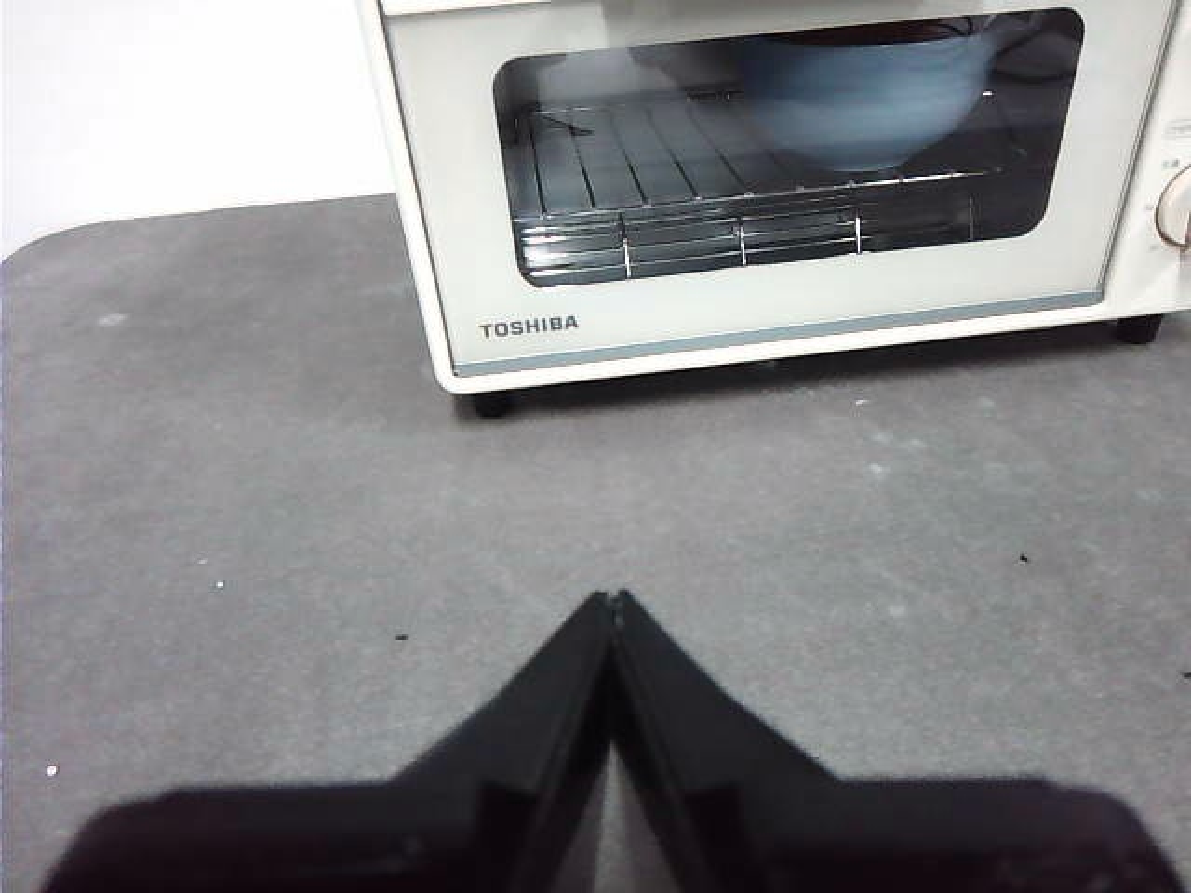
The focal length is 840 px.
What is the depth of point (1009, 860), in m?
0.051
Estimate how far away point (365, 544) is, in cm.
32.3
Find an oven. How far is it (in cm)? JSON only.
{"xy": [801, 125], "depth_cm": 32.3}
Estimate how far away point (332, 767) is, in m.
0.242
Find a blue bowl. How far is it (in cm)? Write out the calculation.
Pixel: (862, 106)
Endpoints: (749, 105), (978, 101)
Size in pixels = √((978 - 749)² + (105 - 101)²) = 229 px
Actual size ≈ 8.9 cm
Depth = focal length · actual size / size in pixels = 840 · 8.9 / 229 = 32.6 cm
